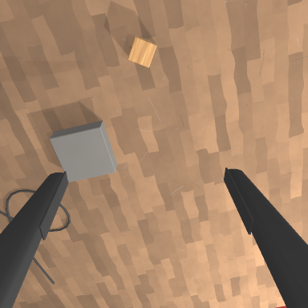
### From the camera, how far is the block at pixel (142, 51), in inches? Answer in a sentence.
From the viewpoint of this photo, the block at pixel (142, 51) is 11.8 inches away.

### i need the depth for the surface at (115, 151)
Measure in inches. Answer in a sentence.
Along the camera's viewing axis, the surface at (115, 151) is 15.2 inches out.

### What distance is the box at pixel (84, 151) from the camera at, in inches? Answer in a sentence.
The box at pixel (84, 151) is at a depth of 14.0 inches.

